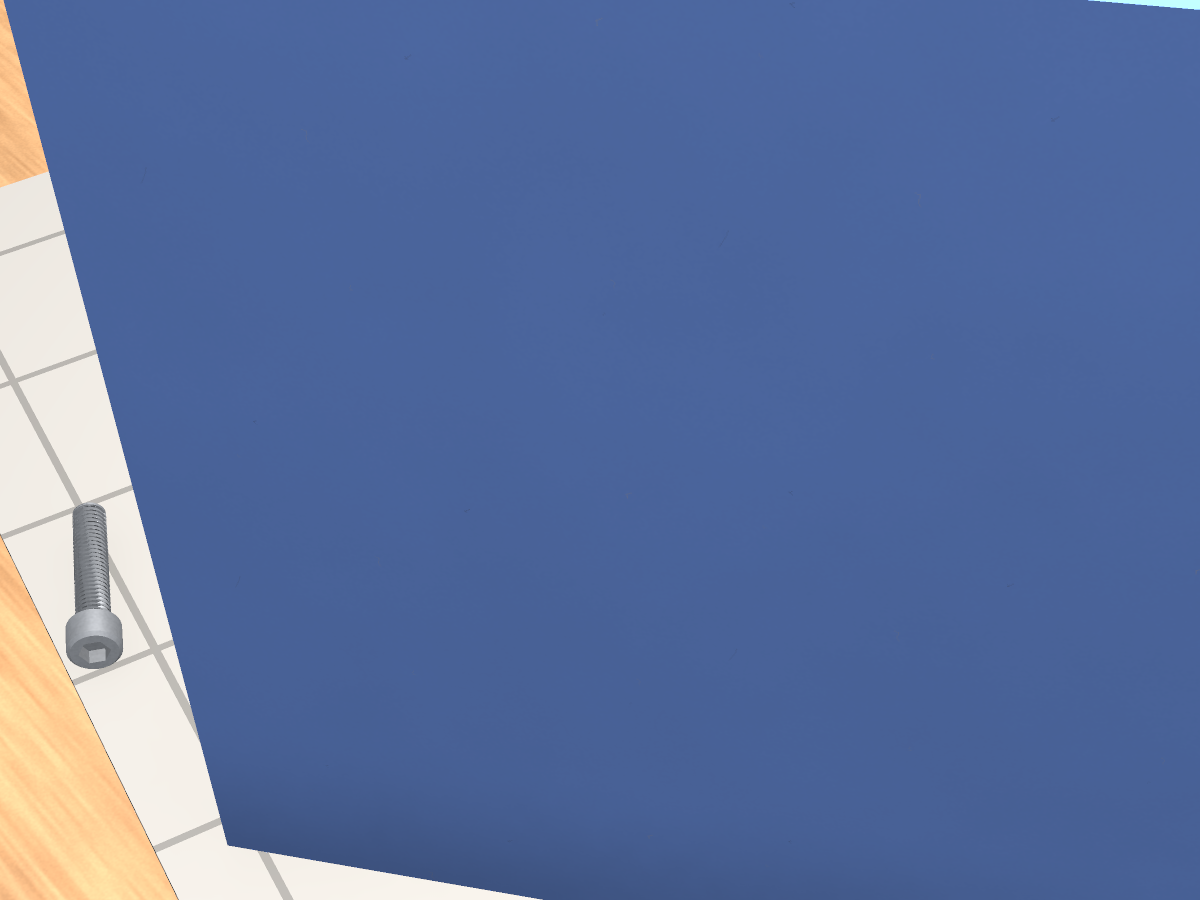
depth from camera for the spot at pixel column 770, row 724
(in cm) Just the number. 41.9
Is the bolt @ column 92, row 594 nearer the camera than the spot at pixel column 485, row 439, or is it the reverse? spot at pixel column 485, row 439
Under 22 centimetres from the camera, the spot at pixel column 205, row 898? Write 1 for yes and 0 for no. 0
